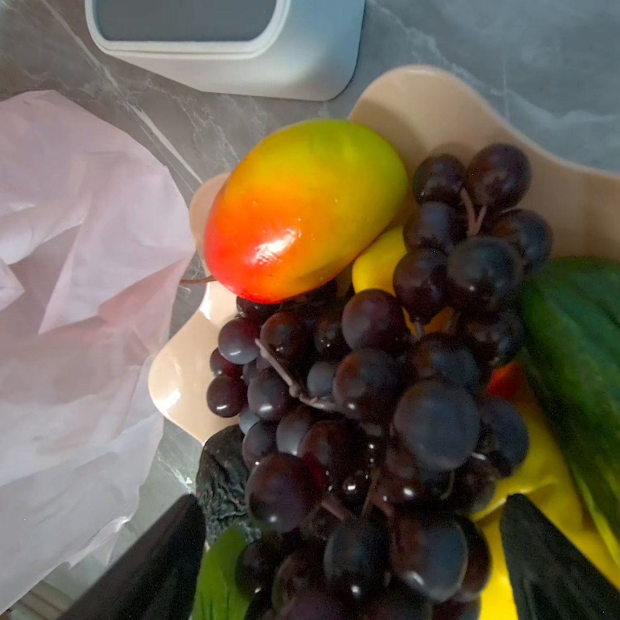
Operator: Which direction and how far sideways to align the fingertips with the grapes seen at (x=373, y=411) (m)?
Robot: 0.003 m to the right
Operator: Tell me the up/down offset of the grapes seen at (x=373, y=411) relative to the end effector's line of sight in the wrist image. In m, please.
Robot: 0.025 m up
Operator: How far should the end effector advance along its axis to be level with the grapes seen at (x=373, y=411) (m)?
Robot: About 0.009 m
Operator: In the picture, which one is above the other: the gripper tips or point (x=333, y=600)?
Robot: The gripper tips
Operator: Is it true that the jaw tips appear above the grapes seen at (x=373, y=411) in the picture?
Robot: No
